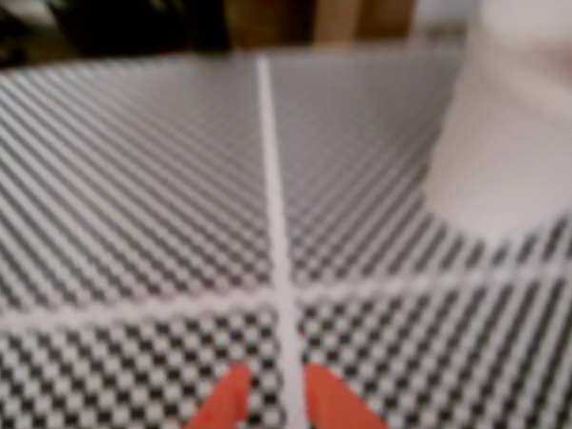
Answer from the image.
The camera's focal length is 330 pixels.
From the camera's viewpoint, the closer of the spot at pixel 178,225 and the spot at pixel 292,86 is the spot at pixel 178,225.
From the camera's viewpoint, the closer of the spot at pixel 139,164 and the spot at pixel 412,298 is the spot at pixel 412,298.
From the camera's viewpoint, the closer of the spot at pixel 173,253 and the spot at pixel 24,109 is the spot at pixel 173,253.
From the viewpoint of this photo, the spot at pixel 350,160 is 21 cm away.
